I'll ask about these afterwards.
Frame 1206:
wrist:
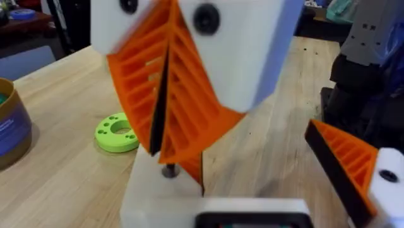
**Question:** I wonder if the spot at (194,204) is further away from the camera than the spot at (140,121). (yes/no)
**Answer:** no

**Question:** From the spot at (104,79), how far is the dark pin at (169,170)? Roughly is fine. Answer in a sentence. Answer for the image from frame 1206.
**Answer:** The segment joining the spot at (104,79) and the dark pin at (169,170) has a length of 52 cm.

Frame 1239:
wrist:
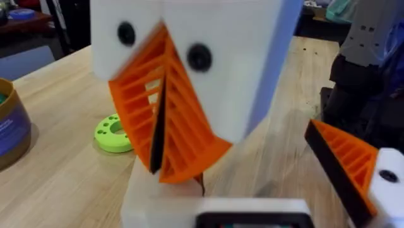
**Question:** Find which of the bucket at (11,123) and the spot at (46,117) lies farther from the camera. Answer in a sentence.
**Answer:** In this photo, of the bucket at (11,123) and the spot at (46,117), the more distant one is the spot at (46,117).

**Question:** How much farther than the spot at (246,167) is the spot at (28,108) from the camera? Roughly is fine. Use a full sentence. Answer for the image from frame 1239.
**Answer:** The distance from the camera to the spot at (28,108) minus the distance to the spot at (246,167) comes out to 10 cm.

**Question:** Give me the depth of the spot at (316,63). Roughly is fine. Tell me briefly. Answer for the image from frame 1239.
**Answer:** The spot at (316,63) is at a depth of 70 cm.

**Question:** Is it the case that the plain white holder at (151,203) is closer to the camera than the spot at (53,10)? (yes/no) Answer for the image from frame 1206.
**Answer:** yes

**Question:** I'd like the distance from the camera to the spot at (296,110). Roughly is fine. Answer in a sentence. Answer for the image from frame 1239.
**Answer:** From the lens, the spot at (296,110) is about 50 cm away.

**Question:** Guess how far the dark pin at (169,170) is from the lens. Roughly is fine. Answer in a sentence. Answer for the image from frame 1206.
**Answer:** The estimated depth of the dark pin at (169,170) from the camera is 11 cm.

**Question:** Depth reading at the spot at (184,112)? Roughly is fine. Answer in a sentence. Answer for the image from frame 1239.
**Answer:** The distance from the camera to the spot at (184,112) is 12 cm.

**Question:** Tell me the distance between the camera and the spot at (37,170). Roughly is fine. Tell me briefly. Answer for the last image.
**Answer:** The spot at (37,170) is at a depth of 35 cm.

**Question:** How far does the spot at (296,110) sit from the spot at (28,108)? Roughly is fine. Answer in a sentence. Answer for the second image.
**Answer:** The segment joining the spot at (28,108) and the spot at (296,110) has a length of 56 cm.

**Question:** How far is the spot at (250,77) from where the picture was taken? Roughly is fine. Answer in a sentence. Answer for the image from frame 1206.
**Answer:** Looking through the camera, the spot at (250,77) is about 9 cm away.

